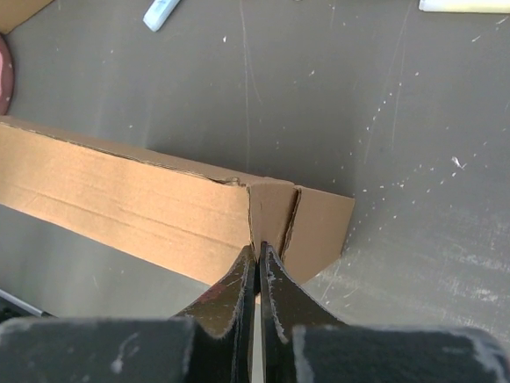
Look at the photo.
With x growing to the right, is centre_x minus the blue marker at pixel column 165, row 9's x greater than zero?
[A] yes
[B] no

A

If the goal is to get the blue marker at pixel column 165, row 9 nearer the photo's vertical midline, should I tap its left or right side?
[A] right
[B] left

B

